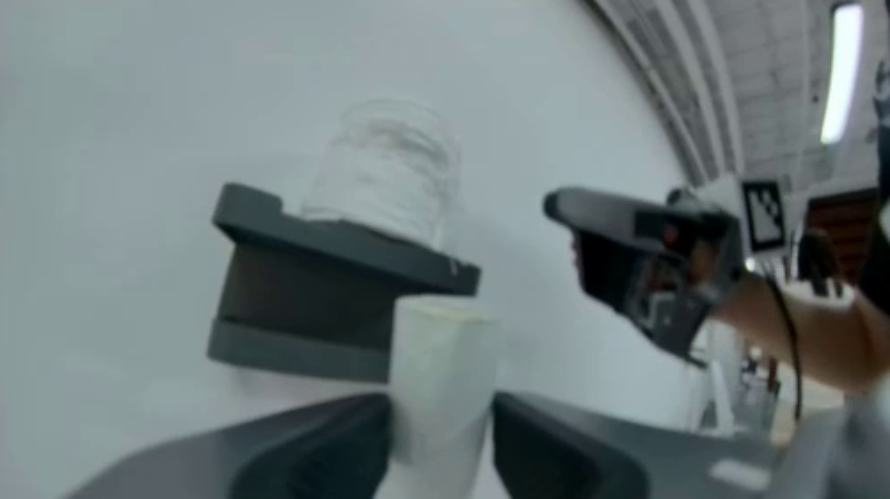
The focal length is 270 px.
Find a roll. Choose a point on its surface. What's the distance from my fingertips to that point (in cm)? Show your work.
Where the fingertips would meet: at (455, 385), depth: about 11.0 cm
Roll: at (384, 173), depth: about 15.3 cm
Ahead = object depth - fingertip depth = 15.3 - 11.0 = 4.3 cm
Right of the fingertips: about -3.9 cm
Down from the fingertips: about -10.7 cm
Total distance = sqrt(ahead^2 + right^2 + down^2) = sqrt(4.3^2 + (-3.9)^2 + (-10.7)^2) = 12.2 cm
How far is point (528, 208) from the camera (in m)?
0.36
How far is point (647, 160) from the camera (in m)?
0.76
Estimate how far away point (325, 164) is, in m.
0.16
